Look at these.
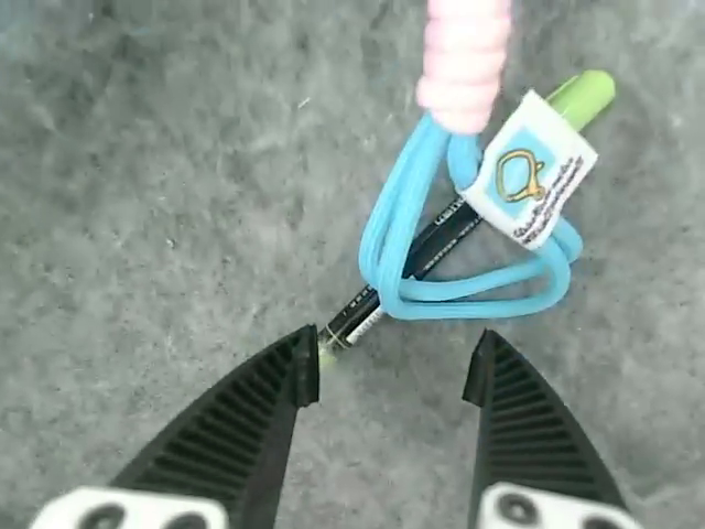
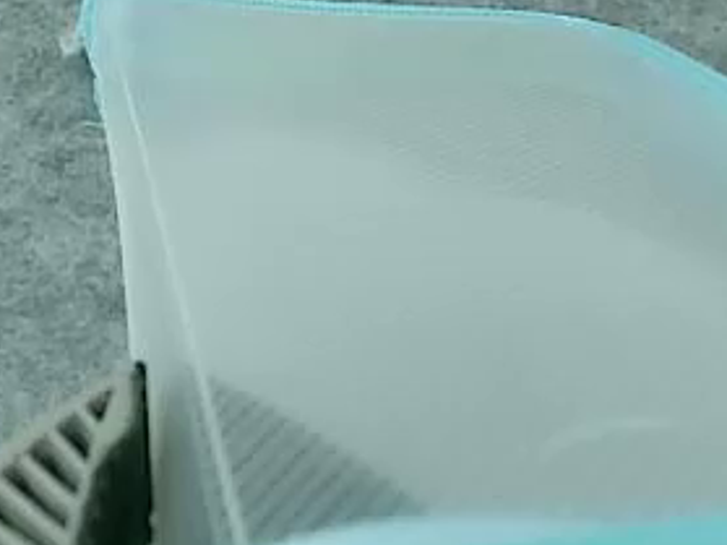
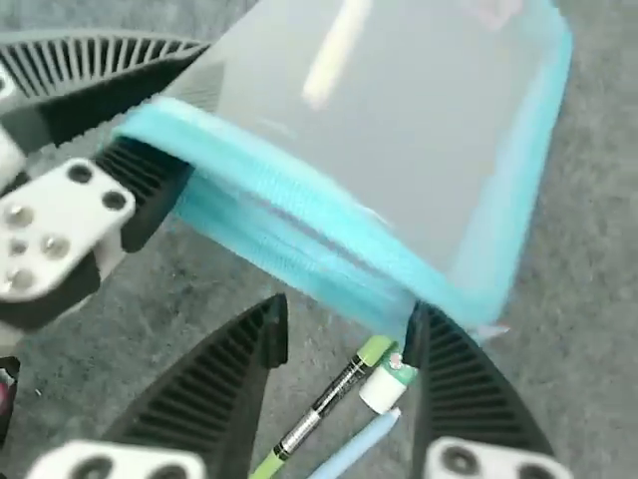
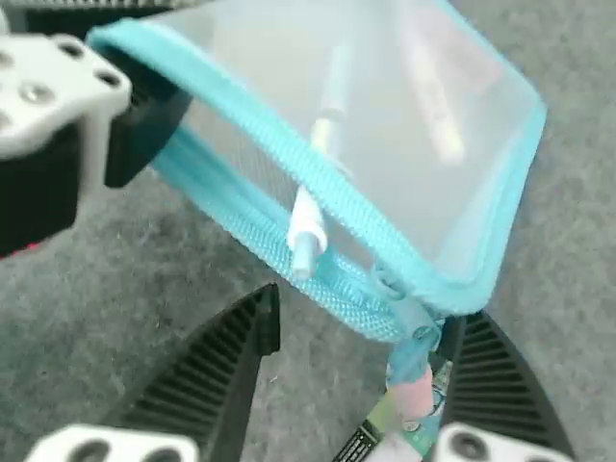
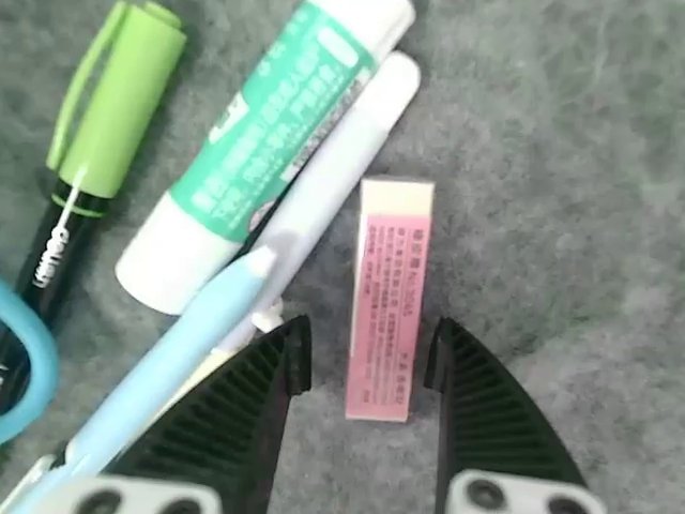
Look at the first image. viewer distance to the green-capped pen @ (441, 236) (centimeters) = 15.6
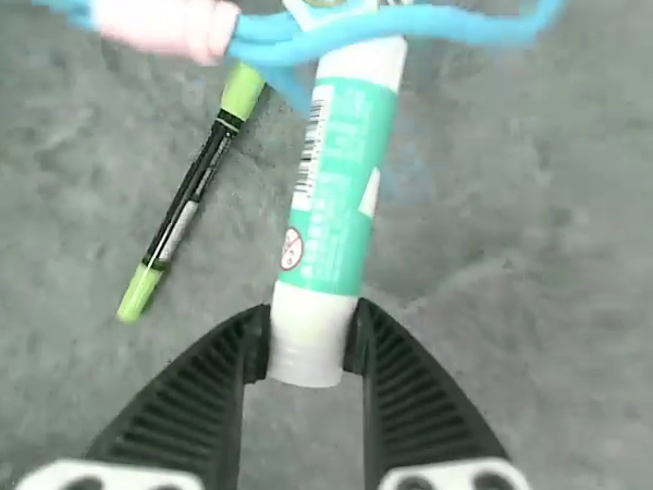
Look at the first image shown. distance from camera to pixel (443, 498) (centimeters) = 16.8
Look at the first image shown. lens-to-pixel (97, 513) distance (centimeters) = 7.0
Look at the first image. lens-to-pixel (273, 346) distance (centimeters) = 12.2
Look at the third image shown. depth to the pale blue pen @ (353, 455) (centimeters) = 26.7
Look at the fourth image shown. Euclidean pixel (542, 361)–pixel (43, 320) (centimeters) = 25.7
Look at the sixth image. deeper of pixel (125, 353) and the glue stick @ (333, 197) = pixel (125, 353)
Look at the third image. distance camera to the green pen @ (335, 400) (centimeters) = 26.7
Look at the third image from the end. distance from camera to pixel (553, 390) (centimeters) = 23.4
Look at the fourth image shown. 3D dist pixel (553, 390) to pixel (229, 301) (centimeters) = 17.9
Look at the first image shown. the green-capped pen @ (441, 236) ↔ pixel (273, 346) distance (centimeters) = 6.4
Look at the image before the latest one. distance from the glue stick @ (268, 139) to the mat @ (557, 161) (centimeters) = 7.1
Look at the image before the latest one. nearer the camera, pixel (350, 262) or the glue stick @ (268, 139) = glue stick @ (268, 139)
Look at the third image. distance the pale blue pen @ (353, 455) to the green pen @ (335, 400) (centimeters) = 3.4
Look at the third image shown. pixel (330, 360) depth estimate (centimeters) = 26.6
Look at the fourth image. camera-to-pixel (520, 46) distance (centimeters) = 27.8
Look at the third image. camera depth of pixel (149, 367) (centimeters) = 26.1
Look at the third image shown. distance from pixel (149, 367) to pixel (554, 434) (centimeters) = 24.9
